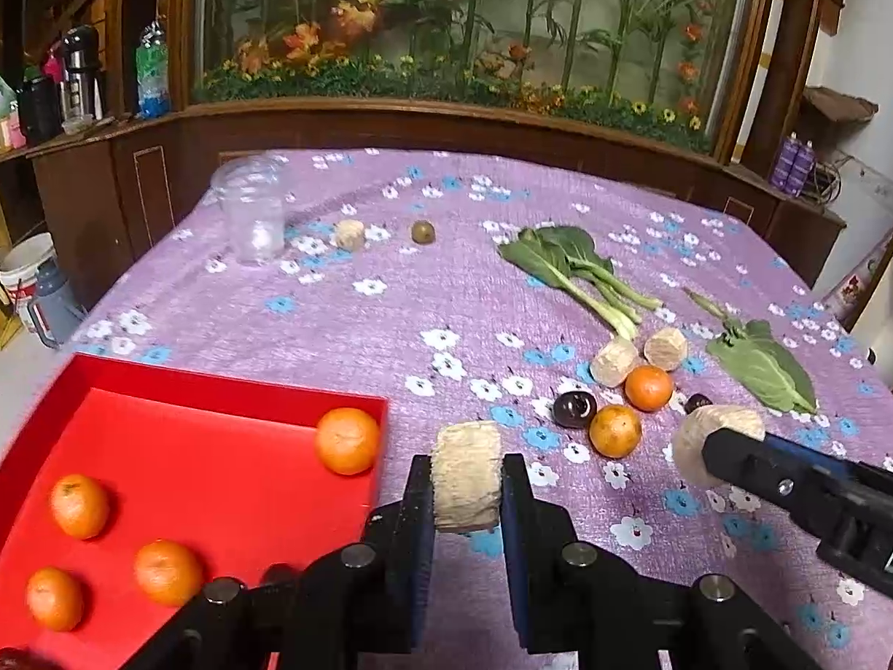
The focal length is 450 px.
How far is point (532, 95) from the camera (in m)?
1.20
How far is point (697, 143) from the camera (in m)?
1.27
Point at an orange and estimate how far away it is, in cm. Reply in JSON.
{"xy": [345, 437], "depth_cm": 21.9}
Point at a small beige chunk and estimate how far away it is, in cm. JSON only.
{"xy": [467, 453], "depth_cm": 11.6}
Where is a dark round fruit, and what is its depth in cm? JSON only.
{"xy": [572, 410], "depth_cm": 27.2}
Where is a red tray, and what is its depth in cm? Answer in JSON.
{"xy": [204, 463], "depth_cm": 22.1}
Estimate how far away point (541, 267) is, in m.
0.41
